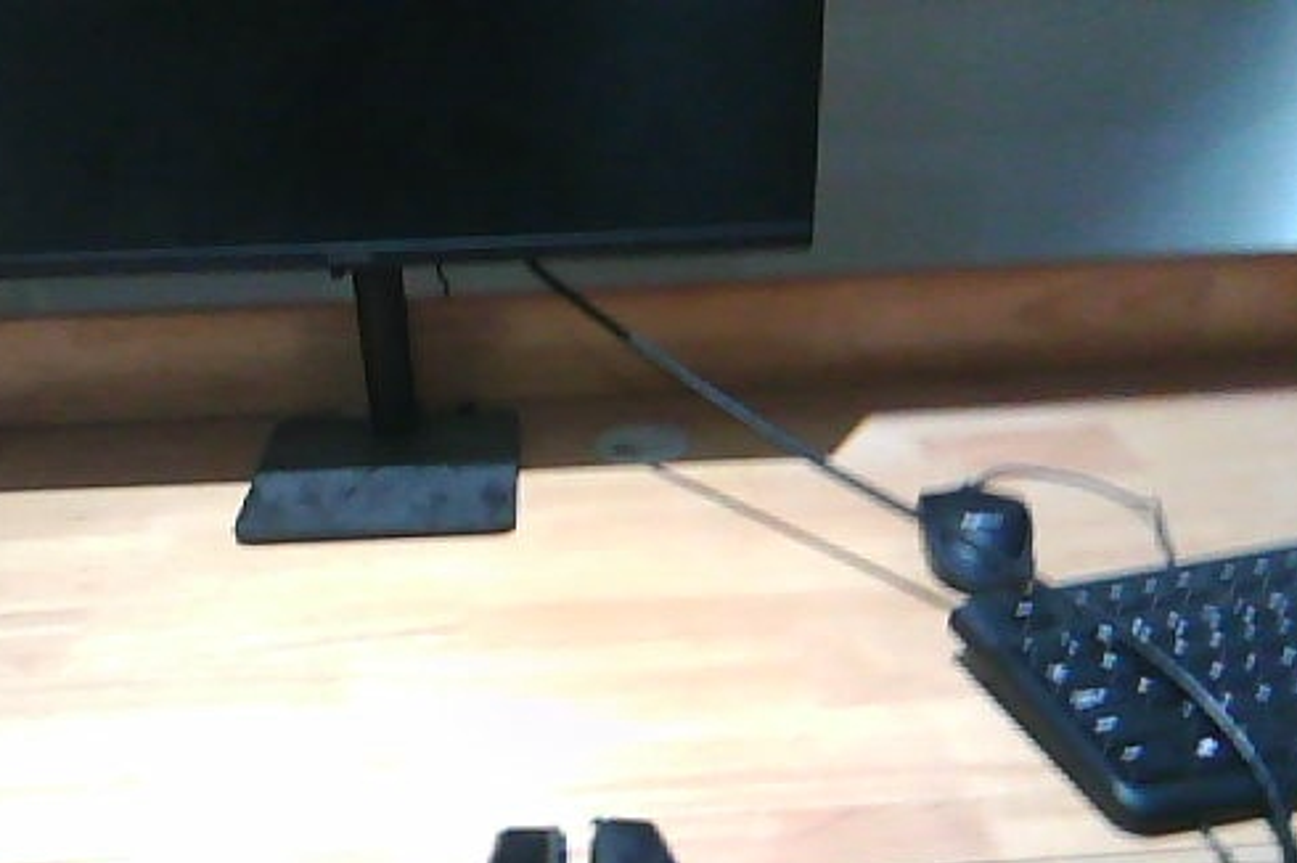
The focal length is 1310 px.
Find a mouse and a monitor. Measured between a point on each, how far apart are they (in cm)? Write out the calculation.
Mouse: pixel (978, 538), depth ~ 70.9 cm
Monitor: pixel (324, 120), depth ~ 74.3 cm
Gap across the image ~ 43.0 cm
Depth gap = 74.3 - 70.9 = 3.4 cm
Straight-line distance = sqrt(gap across the image**2 + depth gap**2) = sqrt(43.0**2 + 3.4**2) = 43.1 cm
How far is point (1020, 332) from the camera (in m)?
1.034
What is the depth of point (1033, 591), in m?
0.663
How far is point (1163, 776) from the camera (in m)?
0.552
